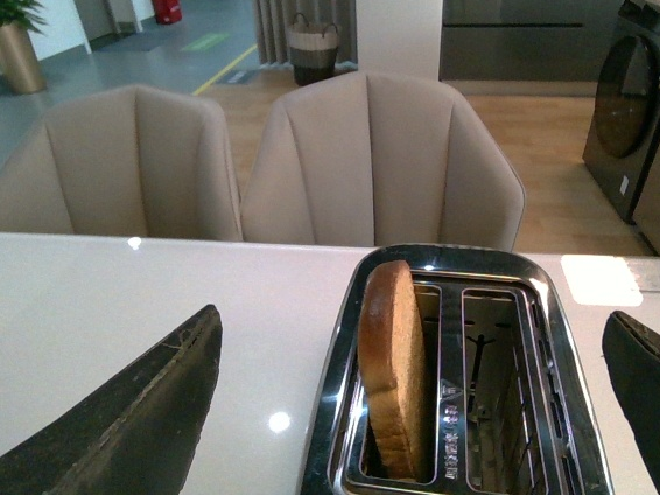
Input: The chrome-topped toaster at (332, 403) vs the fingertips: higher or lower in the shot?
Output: Lower
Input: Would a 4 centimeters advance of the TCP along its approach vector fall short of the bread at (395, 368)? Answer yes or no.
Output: Yes
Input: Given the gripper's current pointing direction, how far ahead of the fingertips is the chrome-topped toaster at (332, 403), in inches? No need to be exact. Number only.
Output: 4
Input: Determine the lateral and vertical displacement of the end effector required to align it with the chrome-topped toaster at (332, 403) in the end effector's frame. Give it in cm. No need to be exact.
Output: left: 3 / down: 15
